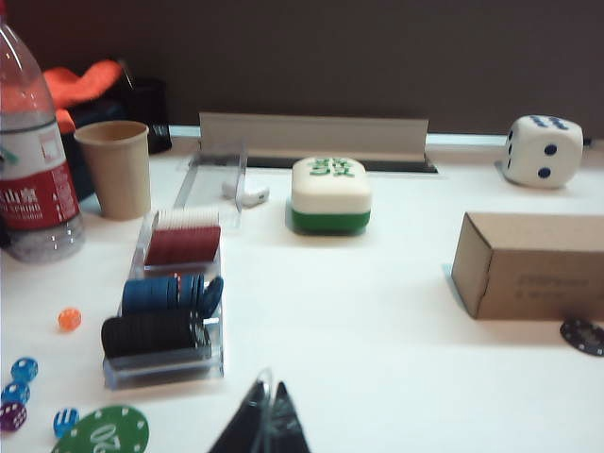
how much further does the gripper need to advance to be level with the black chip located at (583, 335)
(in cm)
19.1cm.
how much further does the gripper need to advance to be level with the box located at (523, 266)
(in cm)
21.0cm.
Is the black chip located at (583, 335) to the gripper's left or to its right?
Right.
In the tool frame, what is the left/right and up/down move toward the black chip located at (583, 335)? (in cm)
Right by 22.1cm; down by 15.7cm.
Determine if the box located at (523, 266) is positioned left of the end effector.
No.
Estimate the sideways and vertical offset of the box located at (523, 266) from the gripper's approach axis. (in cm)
Right by 17.0cm; down by 10.6cm.
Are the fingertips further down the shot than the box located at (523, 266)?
Yes.
